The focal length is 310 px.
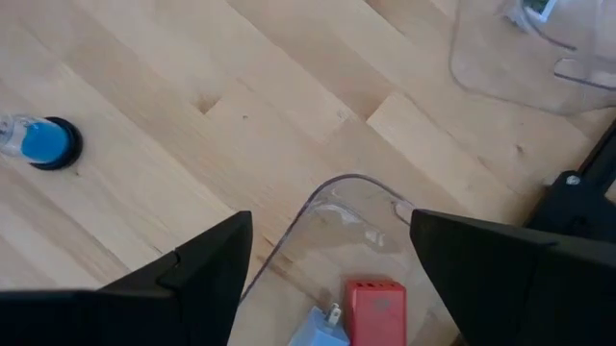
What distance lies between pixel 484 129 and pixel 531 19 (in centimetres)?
12.2

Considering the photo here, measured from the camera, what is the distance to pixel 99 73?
281 millimetres

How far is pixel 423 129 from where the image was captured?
302mm

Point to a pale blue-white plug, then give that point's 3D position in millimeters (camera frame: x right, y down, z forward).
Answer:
(322, 330), at (12, 117, 230)

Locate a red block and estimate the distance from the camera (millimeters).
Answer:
(375, 307), 253 millimeters

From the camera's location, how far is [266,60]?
296 millimetres

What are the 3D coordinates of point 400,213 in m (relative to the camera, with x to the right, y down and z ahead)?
(0.087, 0.039, 0.291)

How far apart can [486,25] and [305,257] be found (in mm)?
296

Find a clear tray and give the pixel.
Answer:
[318, 206]

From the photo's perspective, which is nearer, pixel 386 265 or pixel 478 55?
pixel 386 265

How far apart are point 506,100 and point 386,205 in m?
0.17

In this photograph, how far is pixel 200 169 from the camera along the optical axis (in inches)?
11.02

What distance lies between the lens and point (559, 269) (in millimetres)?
57

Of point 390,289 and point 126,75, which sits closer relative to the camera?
point 390,289

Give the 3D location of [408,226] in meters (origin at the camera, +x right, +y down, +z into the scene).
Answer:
(0.094, 0.050, 0.290)

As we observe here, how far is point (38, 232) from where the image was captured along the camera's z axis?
26.4 cm

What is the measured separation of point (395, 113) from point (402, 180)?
0.06 metres

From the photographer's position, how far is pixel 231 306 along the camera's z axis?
8.6cm

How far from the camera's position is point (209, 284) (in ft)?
0.24
